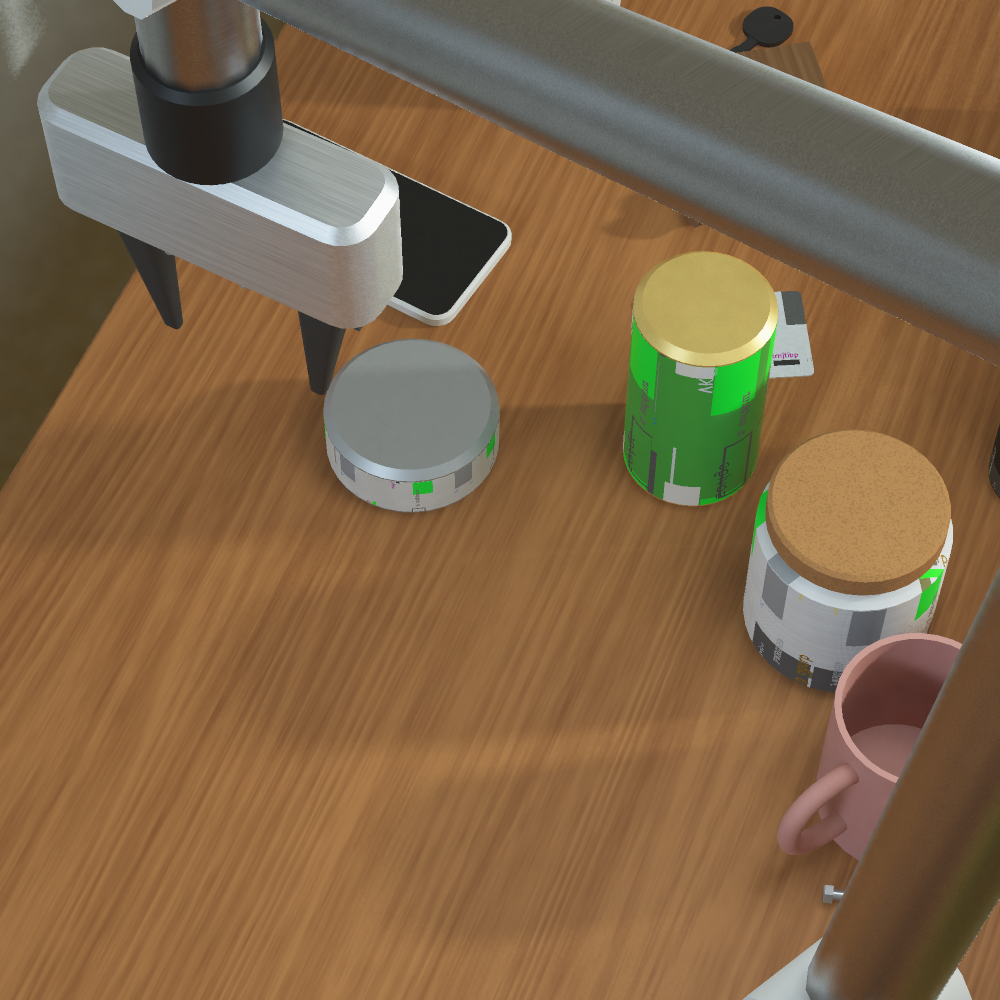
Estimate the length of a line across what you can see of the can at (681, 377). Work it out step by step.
Actual span: about 6.5 cm
Edges: (628, 372), (767, 385)
Apparent span = sqrt((767 - 628)^2 + (385 - 372)^2) = 140 px
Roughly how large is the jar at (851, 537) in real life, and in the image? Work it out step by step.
Actual span: about 12.3 cm
Edges: (814, 688), (878, 433)
Apparent span = sqrt((878 - 814)^2 + (688 - 433)^2) = 263 px
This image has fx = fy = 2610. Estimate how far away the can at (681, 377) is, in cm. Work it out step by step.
Depth = focal length * actual span / apparent span = 2610 * 6.5 / 140 = 121.2 cm
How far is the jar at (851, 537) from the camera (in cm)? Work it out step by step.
Depth = focal length * actual span / apparent span = 2610 * 12.3 / 263 = 122.1 cm
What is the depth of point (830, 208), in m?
0.603
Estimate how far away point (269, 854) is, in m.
1.167
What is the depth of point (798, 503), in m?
1.153
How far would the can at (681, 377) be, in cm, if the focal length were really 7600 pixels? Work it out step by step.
Depth = focal length * actual span / apparent span = 7600 * 6.5 / 140 = 352.9 cm
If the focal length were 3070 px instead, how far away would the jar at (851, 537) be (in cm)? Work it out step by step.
Depth = focal length * actual span / apparent span = 3070 * 12.3 / 263 = 143.6 cm
